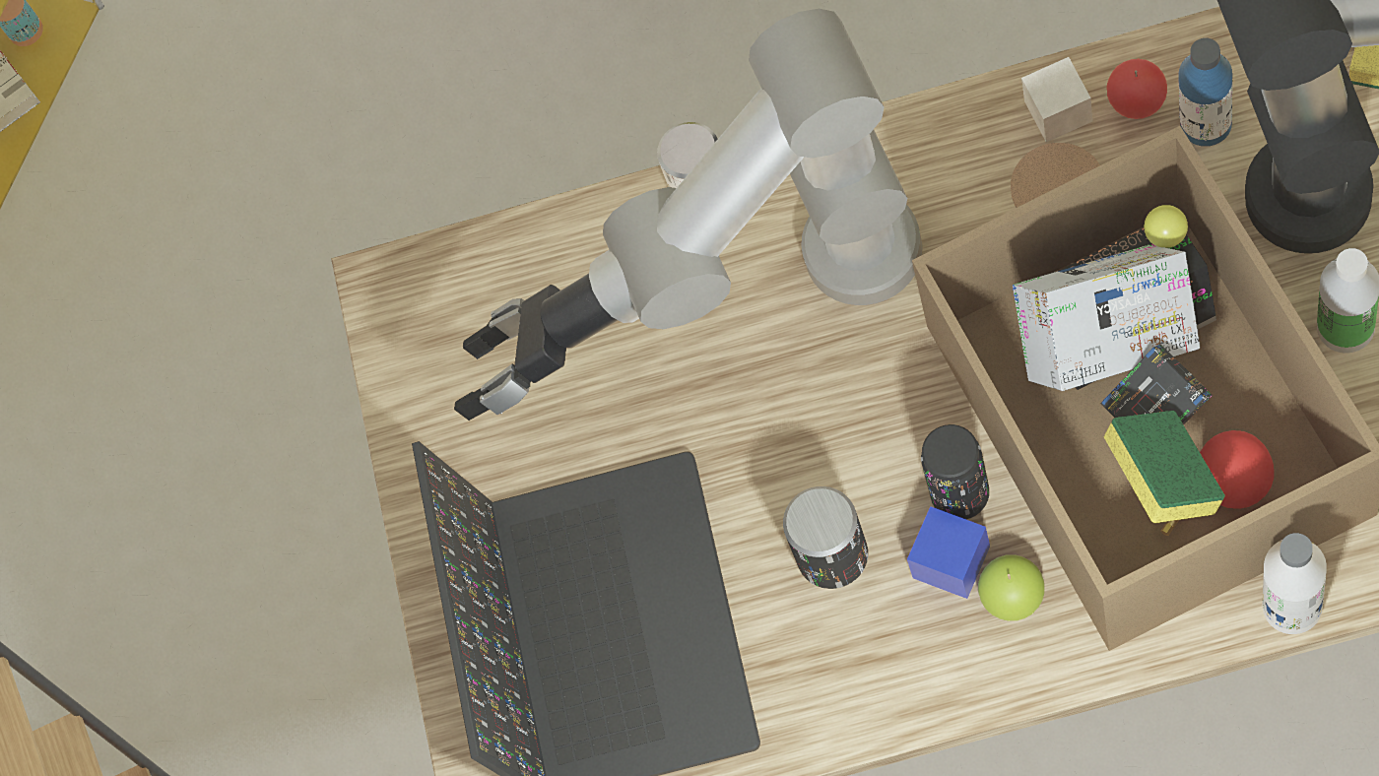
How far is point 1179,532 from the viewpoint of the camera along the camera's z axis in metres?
3.008

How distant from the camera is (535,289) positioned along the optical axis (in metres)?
3.230

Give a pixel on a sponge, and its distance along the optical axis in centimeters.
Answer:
[1163,466], 285.8 centimeters

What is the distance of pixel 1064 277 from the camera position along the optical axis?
9.647 ft

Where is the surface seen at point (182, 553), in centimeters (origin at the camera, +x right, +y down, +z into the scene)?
(-70.6, 23.1, 418.0)

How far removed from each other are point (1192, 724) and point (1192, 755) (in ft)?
0.137

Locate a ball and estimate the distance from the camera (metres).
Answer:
[1165,226], 2.964 metres

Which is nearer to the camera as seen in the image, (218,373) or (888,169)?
(888,169)

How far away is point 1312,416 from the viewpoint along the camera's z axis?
3.001 metres

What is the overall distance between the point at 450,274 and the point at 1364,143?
3.226 ft

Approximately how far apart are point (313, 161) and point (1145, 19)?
1216mm

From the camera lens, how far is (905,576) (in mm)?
3040

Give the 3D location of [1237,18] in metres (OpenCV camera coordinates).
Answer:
(0.496, -0.335, 2.715)

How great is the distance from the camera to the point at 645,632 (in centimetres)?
305.0

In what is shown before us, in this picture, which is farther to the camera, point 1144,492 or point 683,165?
point 683,165

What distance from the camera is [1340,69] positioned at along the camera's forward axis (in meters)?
2.865

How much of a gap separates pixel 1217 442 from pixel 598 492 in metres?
0.638

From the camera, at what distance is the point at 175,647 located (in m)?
4.129

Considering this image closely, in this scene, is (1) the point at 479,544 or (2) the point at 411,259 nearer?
(1) the point at 479,544
